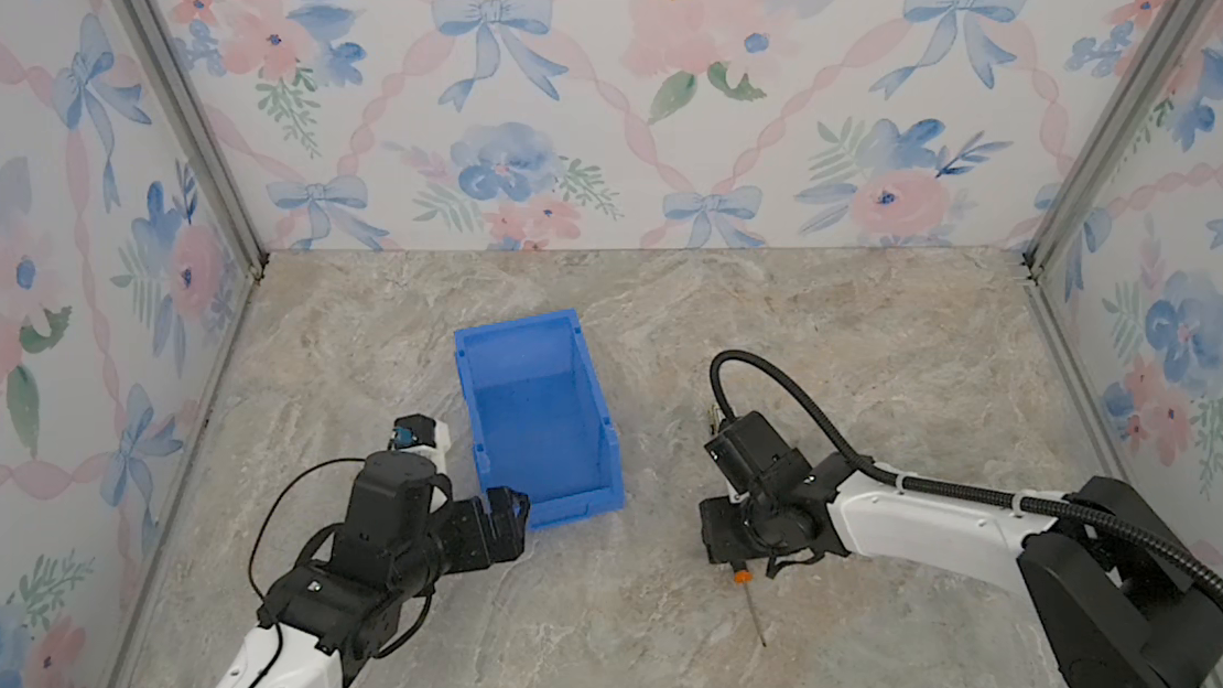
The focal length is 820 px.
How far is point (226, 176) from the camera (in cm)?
113.3
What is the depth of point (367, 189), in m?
1.176
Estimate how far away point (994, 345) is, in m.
1.122
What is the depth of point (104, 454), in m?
0.909
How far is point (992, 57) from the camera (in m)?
1.011
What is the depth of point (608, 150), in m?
1.119
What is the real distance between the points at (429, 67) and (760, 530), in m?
0.683
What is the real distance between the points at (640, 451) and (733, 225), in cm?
39.8
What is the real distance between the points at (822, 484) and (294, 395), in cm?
70.4
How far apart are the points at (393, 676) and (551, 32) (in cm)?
74.7
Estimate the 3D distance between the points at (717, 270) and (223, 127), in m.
0.706
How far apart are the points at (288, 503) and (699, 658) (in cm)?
45.4
